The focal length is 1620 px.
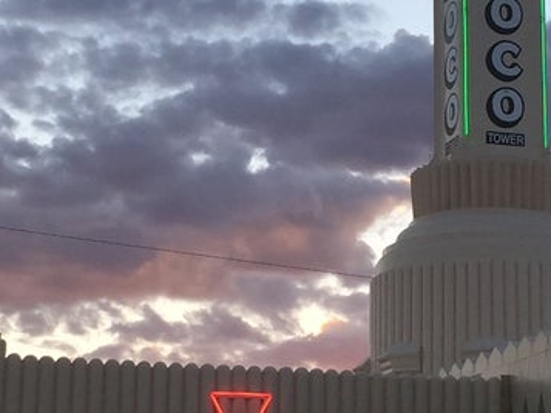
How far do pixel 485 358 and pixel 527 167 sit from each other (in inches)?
289

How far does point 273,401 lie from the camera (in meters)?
26.3

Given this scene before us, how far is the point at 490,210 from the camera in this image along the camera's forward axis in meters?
35.0

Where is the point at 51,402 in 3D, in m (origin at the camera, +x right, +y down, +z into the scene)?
(-3.47, 3.06, 25.34)

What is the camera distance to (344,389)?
2679 cm

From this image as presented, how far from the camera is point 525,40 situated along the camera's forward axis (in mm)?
36589

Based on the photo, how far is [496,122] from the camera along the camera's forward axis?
1411 inches

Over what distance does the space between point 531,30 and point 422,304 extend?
23.0 ft

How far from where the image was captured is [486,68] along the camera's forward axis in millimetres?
36170

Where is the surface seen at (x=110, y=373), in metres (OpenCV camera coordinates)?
(-2.60, 2.64, 25.66)

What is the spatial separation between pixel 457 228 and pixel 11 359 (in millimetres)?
12502

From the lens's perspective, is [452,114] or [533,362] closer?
[533,362]

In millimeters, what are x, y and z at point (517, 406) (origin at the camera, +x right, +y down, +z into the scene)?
(4123, 3405, 27363)

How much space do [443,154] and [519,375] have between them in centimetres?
1013

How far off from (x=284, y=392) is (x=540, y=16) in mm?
14179

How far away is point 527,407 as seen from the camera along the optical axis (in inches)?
1061

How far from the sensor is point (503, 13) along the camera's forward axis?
36.5 metres

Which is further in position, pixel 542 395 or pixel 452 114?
pixel 452 114

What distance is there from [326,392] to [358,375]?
2.13 feet

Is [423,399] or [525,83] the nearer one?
[423,399]

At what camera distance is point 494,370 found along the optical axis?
2852 cm
